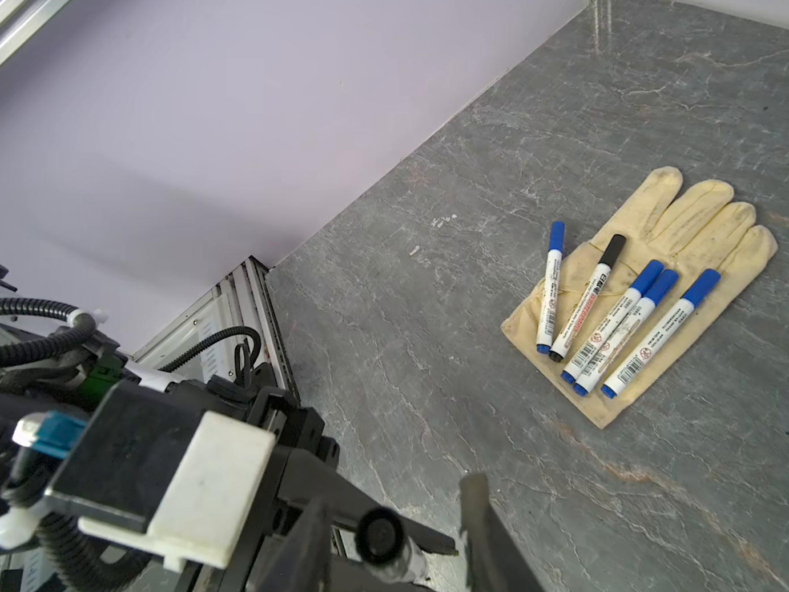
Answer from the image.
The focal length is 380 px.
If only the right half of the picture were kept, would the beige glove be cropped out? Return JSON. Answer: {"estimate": "no"}
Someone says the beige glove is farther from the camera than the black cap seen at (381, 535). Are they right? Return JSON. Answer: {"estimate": "yes"}
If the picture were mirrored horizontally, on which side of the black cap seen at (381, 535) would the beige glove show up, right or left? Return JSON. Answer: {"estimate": "left"}
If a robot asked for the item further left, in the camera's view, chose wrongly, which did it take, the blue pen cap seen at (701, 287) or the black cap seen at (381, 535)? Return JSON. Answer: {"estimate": "the blue pen cap"}
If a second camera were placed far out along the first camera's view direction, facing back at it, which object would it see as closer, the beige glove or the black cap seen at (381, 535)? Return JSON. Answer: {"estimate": "the beige glove"}
